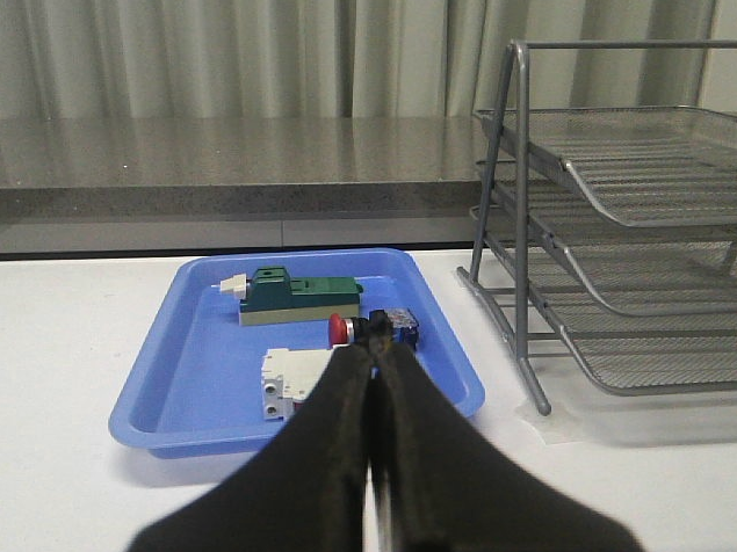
the depth at the tray at pixel x=183, y=371? 495 mm.
Where along the depth axis is the spot at x=358, y=106, counting from the camera? 1241 mm.
